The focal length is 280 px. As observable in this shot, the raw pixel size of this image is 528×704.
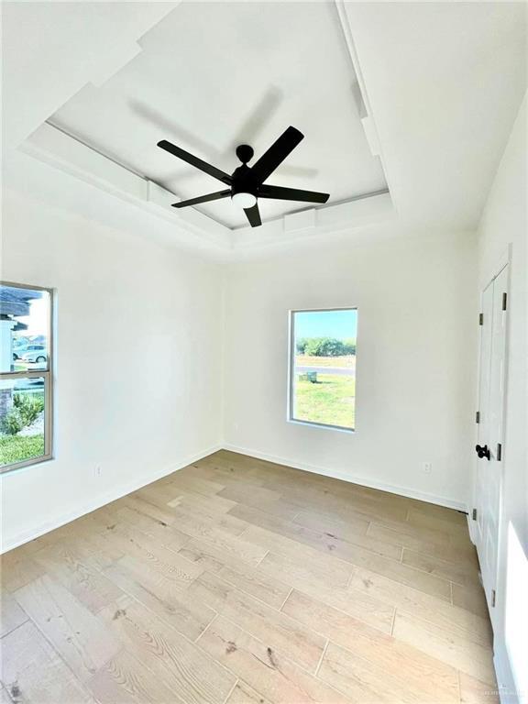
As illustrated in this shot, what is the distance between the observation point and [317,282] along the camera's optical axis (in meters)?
3.61

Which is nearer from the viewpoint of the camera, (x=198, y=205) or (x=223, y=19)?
(x=223, y=19)

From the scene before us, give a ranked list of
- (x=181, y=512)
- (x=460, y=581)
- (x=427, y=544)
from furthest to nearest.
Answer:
(x=181, y=512) > (x=427, y=544) > (x=460, y=581)

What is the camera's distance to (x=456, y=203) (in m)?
2.30

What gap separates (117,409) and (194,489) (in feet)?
4.02

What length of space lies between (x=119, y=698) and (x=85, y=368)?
2.28m

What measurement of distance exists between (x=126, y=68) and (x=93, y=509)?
11.1 feet

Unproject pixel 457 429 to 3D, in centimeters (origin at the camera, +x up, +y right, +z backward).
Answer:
(-78, 194, -284)

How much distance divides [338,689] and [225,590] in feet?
2.65

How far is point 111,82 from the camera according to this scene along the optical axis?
5.13 feet

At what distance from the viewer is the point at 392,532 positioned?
2469 millimetres

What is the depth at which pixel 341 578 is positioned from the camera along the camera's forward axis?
6.48 feet

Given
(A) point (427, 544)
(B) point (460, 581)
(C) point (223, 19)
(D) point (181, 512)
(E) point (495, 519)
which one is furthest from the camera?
(D) point (181, 512)

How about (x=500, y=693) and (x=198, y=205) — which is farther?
(x=198, y=205)

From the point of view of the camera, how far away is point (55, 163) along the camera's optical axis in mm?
1919

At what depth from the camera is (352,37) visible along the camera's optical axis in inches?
43.1

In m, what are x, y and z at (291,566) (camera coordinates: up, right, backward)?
(-1.58, 0.21, -2.09)

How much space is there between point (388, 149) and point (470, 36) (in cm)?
63

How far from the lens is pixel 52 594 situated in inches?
71.4

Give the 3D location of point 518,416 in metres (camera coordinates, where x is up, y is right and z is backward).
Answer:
(-0.28, 1.12, -1.25)

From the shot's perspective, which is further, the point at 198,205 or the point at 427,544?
the point at 198,205

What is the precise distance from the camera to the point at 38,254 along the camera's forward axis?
240 cm

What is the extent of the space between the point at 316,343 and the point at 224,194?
221cm
